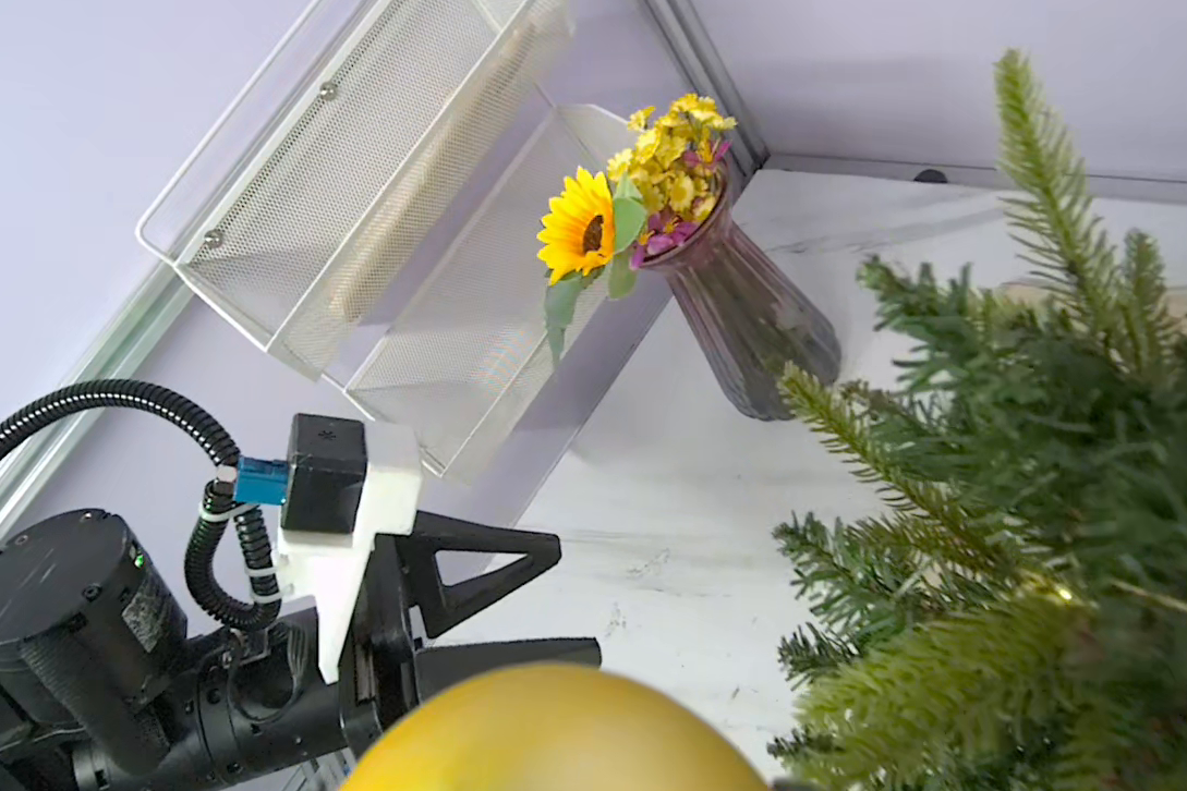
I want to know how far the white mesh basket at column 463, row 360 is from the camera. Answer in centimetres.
68.5 cm
